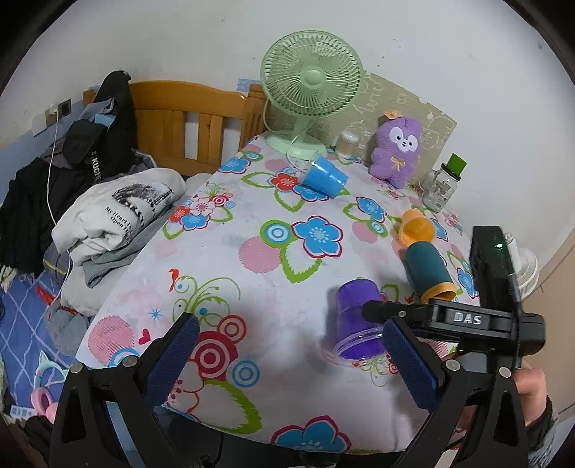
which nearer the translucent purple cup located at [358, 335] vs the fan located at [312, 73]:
The translucent purple cup
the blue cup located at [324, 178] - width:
7.4 cm
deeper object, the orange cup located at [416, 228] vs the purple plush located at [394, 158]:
The purple plush
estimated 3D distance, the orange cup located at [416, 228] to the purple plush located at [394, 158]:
24.7 cm
